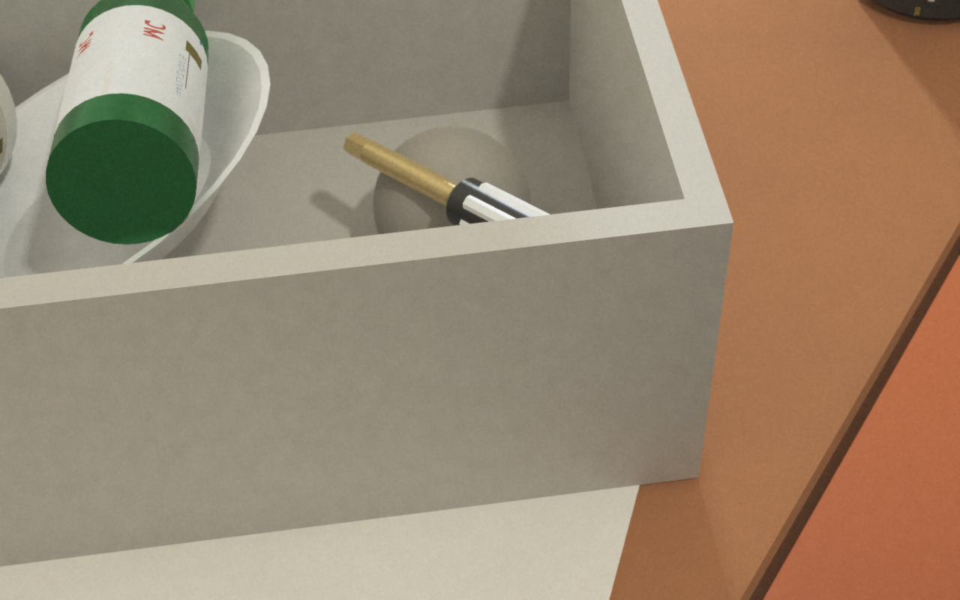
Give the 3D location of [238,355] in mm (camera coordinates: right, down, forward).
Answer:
(-68, 16, 417)

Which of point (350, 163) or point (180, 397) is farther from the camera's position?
point (350, 163)

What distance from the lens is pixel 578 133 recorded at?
59.8cm

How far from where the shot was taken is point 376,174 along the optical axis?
0.589 m

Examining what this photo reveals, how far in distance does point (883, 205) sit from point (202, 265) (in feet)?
0.956

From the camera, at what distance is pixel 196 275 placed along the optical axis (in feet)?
1.300

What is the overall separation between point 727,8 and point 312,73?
19.3 centimetres

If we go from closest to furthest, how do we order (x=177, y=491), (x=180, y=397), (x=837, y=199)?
(x=180, y=397)
(x=177, y=491)
(x=837, y=199)

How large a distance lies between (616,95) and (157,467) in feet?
0.630

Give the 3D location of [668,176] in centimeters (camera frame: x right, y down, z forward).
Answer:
(5.4, -3.5, 42.8)

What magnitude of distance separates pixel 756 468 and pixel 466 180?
13.6cm

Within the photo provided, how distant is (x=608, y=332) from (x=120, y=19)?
18.3 centimetres

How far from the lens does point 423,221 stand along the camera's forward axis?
51.1cm

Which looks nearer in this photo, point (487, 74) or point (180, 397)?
point (180, 397)

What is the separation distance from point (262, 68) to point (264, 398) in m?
0.122

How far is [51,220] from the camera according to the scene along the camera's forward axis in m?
0.517

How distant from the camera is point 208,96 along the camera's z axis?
20.47 inches

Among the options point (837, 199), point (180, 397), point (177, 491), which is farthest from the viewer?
point (837, 199)

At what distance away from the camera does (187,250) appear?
565mm

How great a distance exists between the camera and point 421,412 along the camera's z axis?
0.447 metres

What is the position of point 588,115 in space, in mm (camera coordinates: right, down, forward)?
(41, -70, 567)

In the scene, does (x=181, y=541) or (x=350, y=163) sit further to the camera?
(x=350, y=163)

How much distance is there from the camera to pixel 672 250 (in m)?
0.408
